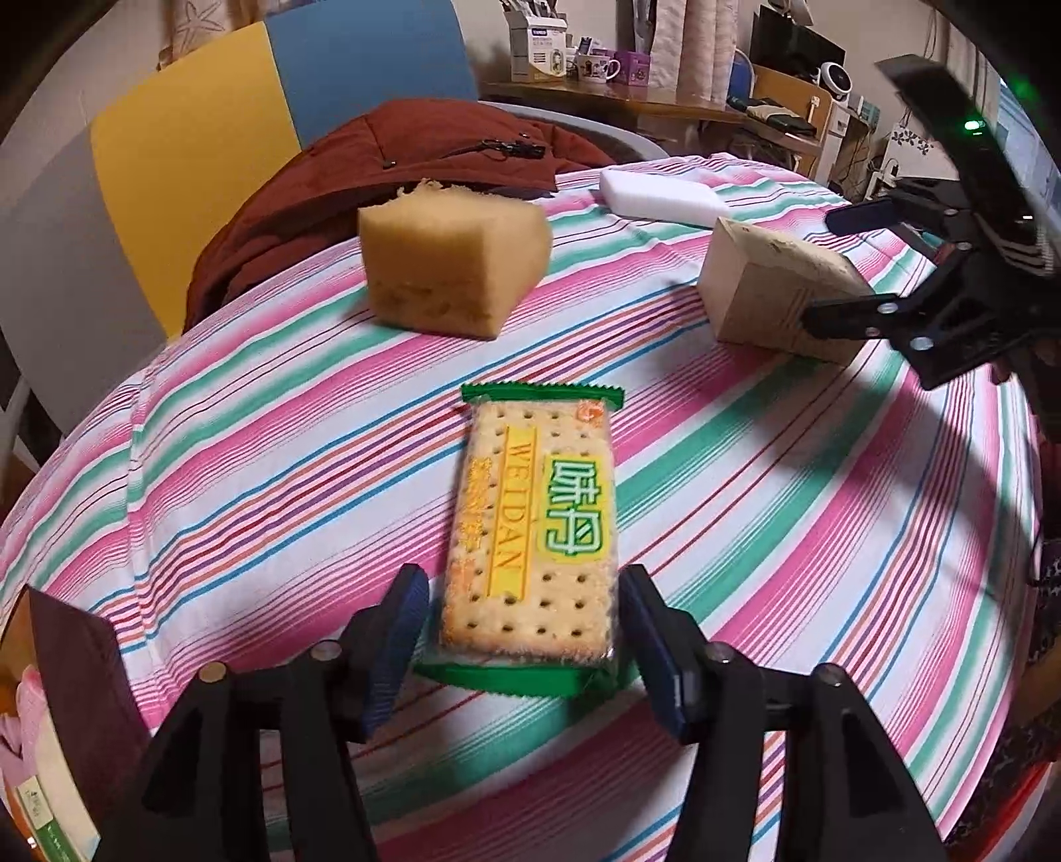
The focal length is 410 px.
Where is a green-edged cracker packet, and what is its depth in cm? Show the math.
Pixel: (531, 531)
Opposite edges: (452, 520), (616, 527)
Size in pixels = sqrt((616 - 452)^2 + (527 - 520)^2) = 164 px
Actual size ≈ 4.9 cm
Depth = focal length * actual size / size in pixels = 410 * 4.9 / 164 = 12.3 cm
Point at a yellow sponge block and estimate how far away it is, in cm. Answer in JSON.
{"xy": [451, 266], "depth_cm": 15.5}
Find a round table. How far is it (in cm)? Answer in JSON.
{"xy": [829, 531], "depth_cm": 12.8}
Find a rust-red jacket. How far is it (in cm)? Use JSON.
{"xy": [412, 160], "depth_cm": 24.0}
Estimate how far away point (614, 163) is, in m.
0.389
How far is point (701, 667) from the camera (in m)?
0.070
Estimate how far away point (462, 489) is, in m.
0.128
